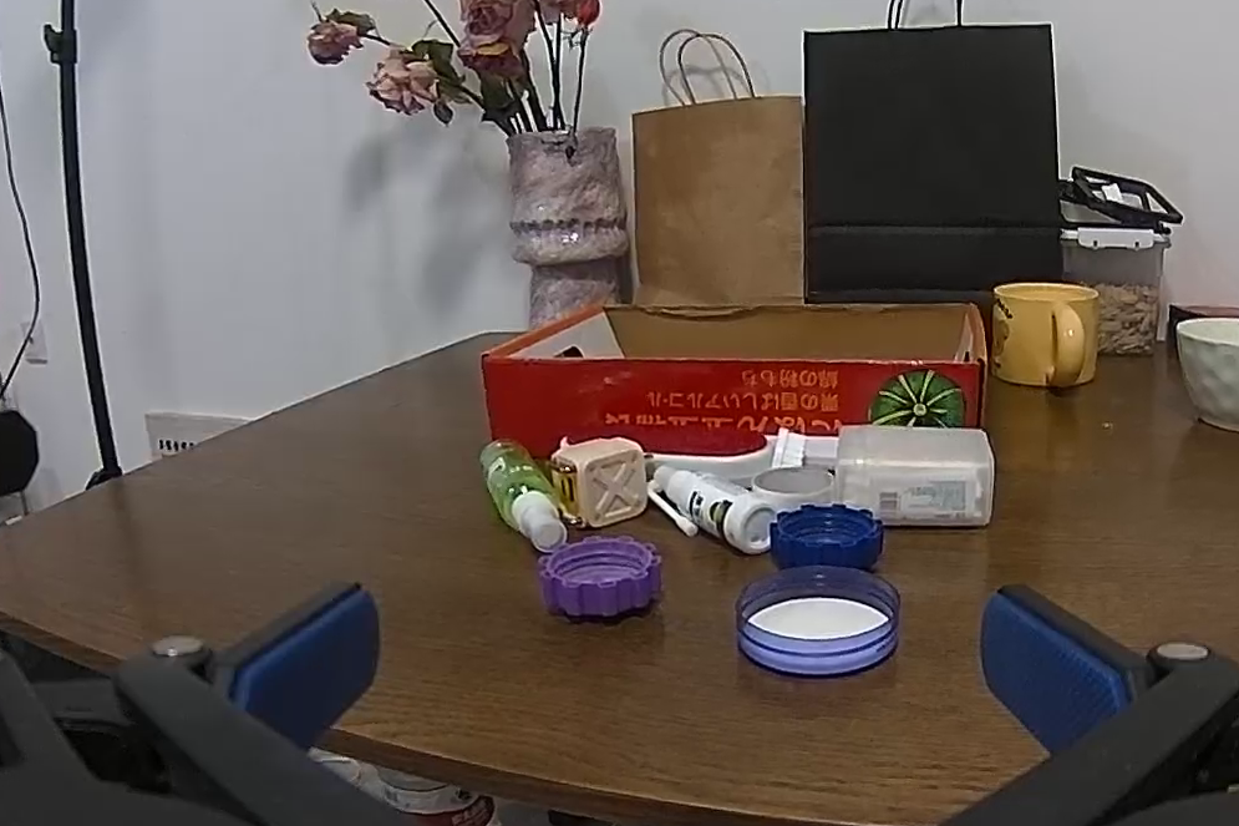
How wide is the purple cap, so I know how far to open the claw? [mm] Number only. 53
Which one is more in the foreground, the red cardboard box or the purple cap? purple cap
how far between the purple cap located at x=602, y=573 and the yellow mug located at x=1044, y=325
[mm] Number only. 489
